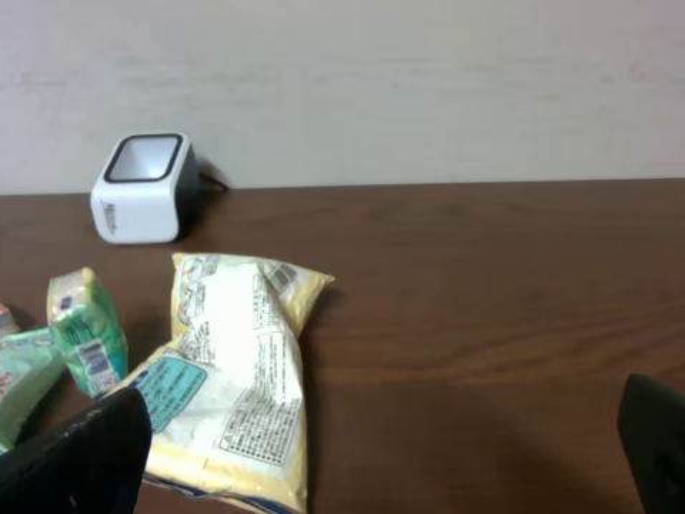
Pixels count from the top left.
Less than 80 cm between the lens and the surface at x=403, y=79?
Yes
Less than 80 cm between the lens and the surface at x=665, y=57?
Yes
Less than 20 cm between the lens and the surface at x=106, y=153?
No
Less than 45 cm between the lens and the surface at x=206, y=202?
No
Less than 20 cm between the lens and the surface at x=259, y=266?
No
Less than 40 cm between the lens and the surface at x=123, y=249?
No
